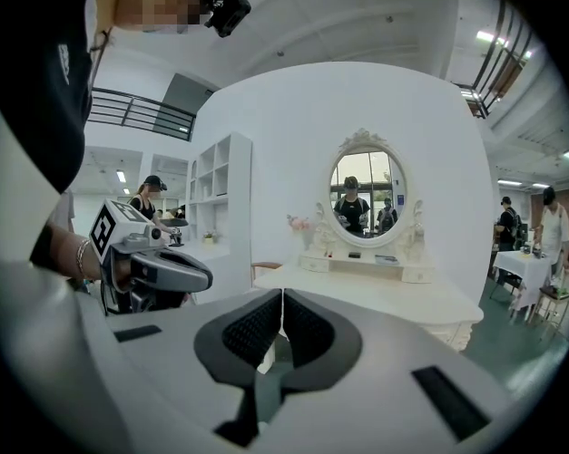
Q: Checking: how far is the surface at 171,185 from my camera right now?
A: 273.2 centimetres
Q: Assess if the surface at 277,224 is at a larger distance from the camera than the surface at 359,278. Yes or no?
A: yes
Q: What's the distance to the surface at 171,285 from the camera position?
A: 13.2 centimetres
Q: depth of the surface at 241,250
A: 128.5 centimetres
